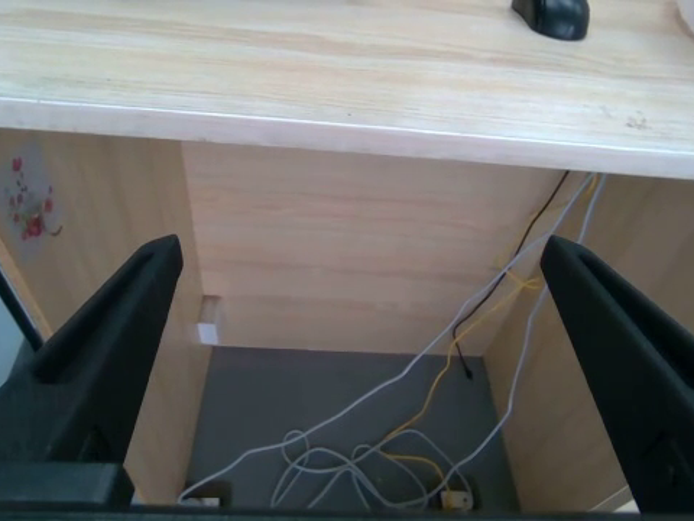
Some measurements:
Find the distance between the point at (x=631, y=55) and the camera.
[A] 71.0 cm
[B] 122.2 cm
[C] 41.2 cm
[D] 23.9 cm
C
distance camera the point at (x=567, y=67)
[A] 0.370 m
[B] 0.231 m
A
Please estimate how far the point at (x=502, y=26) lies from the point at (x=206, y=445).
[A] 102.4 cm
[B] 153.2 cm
A
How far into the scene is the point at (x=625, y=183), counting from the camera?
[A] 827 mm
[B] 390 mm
A
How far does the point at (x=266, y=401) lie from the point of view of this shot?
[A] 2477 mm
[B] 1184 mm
B
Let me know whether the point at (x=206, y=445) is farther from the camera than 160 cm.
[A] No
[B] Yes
A
